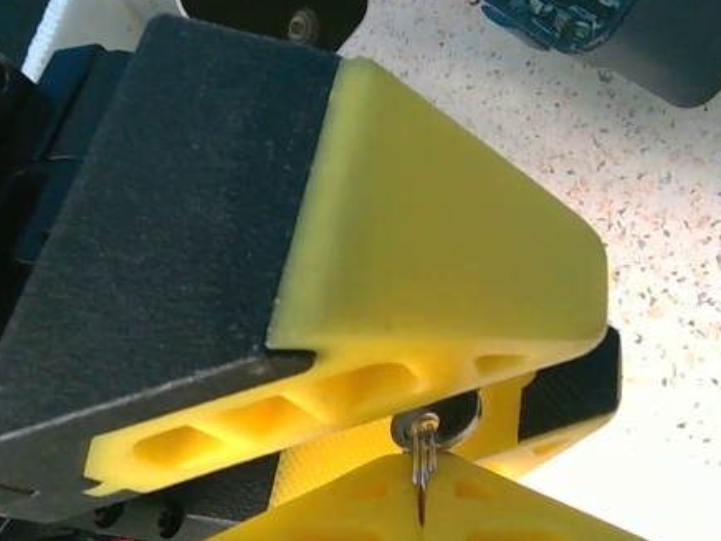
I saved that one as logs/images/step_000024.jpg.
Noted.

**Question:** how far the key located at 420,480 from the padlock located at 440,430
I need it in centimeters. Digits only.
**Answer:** 1.6

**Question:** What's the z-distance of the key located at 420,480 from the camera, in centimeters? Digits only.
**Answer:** 8.1

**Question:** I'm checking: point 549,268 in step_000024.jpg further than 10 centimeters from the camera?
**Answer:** No.

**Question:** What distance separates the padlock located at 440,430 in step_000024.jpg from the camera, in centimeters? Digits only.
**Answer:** 9.6

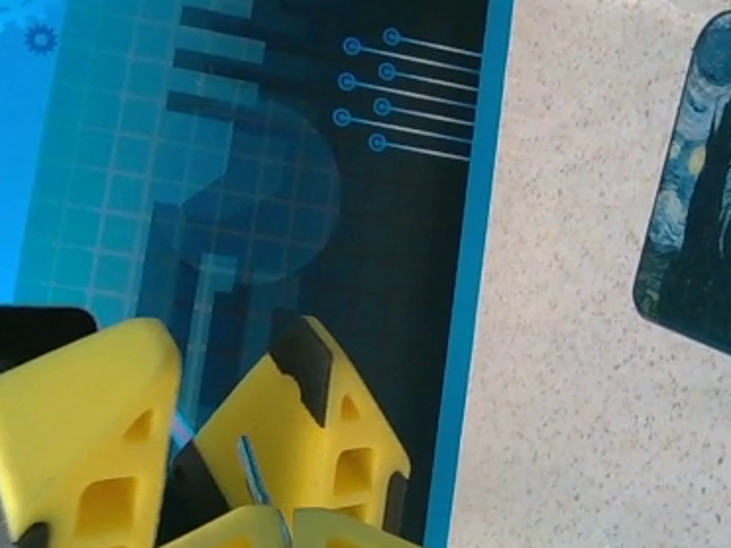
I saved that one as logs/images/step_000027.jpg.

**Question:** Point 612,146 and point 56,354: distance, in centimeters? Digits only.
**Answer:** 46.2

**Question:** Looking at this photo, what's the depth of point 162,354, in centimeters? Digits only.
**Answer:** 12.8

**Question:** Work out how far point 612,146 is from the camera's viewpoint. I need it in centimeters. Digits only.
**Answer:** 52.8

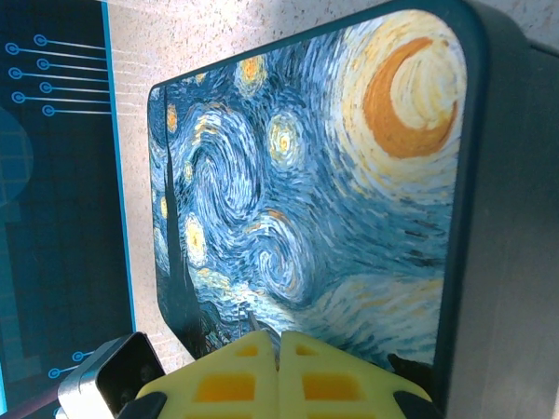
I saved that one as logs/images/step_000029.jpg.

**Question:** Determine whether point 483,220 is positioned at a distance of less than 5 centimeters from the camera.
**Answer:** No.

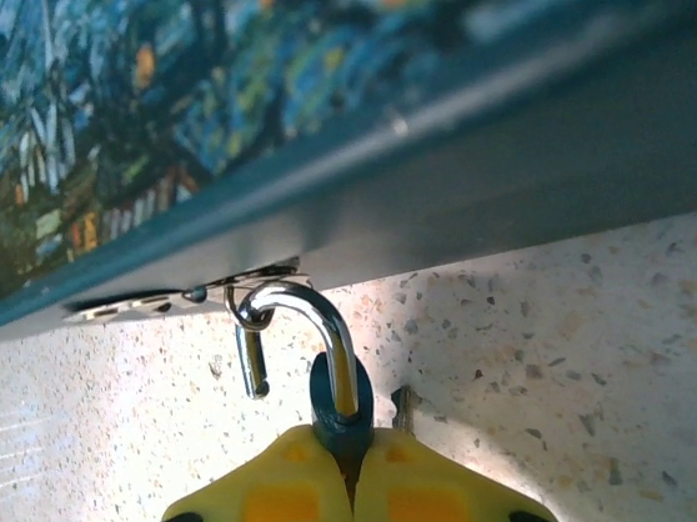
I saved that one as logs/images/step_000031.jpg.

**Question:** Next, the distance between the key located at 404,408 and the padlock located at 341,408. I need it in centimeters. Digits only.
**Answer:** 3.4

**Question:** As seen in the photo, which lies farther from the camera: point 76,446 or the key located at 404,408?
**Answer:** point 76,446

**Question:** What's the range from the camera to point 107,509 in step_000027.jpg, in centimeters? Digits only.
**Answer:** 12.6

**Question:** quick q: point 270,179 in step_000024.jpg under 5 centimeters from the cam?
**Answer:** No.

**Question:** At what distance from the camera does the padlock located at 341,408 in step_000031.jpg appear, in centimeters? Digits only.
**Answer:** 8.2

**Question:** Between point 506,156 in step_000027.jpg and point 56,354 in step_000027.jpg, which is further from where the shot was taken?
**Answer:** point 506,156 in step_000027.jpg

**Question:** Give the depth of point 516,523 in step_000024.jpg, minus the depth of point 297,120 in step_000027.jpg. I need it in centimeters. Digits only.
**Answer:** -67.8

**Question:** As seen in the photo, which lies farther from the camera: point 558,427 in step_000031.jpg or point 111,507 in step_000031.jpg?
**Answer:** point 111,507 in step_000031.jpg

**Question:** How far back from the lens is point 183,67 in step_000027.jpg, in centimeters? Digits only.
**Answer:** 72.1

